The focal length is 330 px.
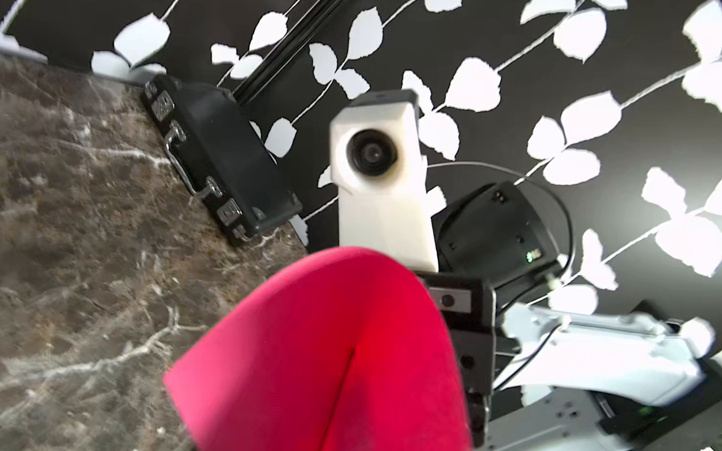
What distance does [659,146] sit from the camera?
635 millimetres

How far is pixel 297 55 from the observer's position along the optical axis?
762 millimetres

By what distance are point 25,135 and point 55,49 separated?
18.1 centimetres

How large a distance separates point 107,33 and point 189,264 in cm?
35.2

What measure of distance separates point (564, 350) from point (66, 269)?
45.0cm

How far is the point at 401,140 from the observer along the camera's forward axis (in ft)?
0.42

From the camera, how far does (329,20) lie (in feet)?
2.40

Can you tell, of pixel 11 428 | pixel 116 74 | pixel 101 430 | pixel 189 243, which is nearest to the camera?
pixel 11 428

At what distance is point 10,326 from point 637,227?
0.90 meters

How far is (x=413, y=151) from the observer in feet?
0.43

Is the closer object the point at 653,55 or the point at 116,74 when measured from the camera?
the point at 116,74

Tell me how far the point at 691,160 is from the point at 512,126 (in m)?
0.28

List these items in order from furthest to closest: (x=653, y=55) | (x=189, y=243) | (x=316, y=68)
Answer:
(x=316, y=68) → (x=653, y=55) → (x=189, y=243)

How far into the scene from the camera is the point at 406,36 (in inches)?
27.63

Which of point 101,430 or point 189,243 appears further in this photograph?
point 189,243

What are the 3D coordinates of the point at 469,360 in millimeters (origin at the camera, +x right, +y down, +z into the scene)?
(45, 55, 148)

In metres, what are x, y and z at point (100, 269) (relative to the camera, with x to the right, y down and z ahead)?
(-0.280, 0.044, 0.319)

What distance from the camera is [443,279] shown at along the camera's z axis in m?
0.15

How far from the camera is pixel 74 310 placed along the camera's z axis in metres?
0.28

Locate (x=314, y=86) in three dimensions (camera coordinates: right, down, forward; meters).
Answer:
(-0.114, -0.310, 0.765)

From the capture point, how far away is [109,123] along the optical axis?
42.6 centimetres

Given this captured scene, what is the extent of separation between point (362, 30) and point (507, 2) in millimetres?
279
